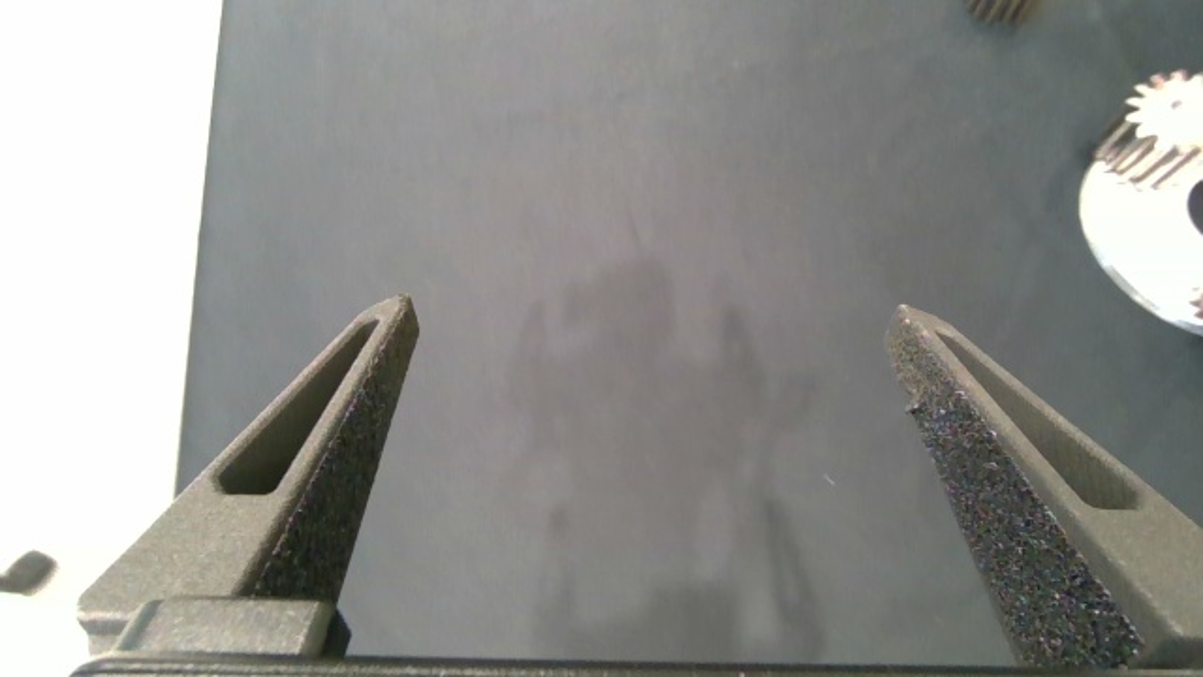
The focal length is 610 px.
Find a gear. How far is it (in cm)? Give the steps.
Pixel: (1151, 149)
Endpoints: (1149, 81), (1149, 187)
Apparent span = 187 - 81 = 106 px
True span ≈ 5.3 cm
Depth = focal length · true span / apparent span = 610 · 5.3 / 106 = 30.5 cm
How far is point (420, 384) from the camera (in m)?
0.34
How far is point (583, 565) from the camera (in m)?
0.30
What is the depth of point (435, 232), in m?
0.37
